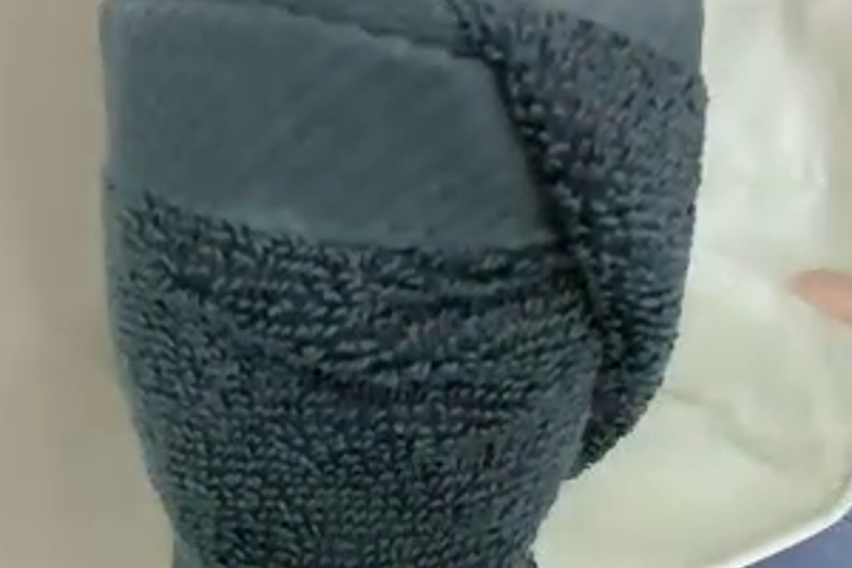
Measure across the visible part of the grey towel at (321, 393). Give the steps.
Real span ≈ 5.7 cm
Opposite edges: (129, 396), (657, 388)
Apparent span = √((657 − 129)² + (396 − 388)²) = 528 px
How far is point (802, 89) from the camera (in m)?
0.39
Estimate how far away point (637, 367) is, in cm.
10.7
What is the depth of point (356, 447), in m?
0.10
